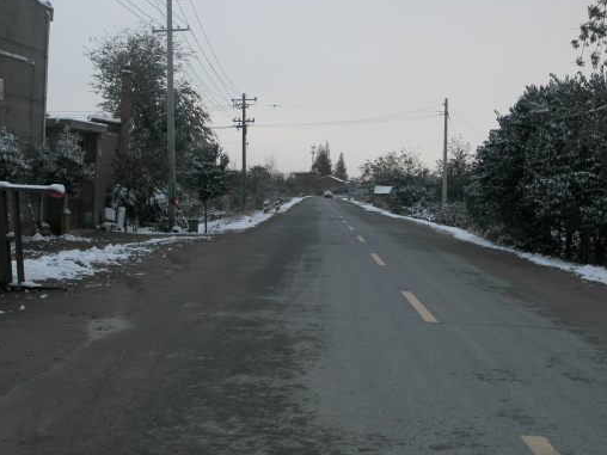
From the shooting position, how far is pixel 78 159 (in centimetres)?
2445

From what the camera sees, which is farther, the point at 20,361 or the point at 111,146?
the point at 111,146

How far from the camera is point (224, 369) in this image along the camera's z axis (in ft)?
22.3

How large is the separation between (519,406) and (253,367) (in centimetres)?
238

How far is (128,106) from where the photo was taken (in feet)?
104

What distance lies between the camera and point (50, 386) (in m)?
6.26

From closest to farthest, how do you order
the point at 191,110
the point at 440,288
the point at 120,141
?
the point at 440,288 < the point at 120,141 < the point at 191,110

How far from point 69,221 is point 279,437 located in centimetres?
2234

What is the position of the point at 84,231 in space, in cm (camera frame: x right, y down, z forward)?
(-742, 10, 2624)

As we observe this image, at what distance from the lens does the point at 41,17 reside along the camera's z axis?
2782cm

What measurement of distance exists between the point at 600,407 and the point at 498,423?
97 centimetres

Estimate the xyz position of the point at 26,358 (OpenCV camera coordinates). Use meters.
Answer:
(-2.54, 1.20, 7.22)

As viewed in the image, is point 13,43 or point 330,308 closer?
point 330,308

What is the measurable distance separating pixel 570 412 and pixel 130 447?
3066mm

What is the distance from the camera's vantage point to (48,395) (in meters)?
5.97

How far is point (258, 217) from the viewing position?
5028 cm

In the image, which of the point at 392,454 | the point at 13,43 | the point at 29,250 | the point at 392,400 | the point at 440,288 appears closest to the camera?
the point at 392,454

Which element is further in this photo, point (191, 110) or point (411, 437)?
point (191, 110)

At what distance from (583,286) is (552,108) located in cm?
930

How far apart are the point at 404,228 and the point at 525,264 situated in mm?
17679

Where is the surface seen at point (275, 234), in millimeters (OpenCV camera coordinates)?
(-1041, 254, 28961)

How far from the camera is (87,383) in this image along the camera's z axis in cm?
631

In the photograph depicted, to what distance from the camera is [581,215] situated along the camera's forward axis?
20.7 m
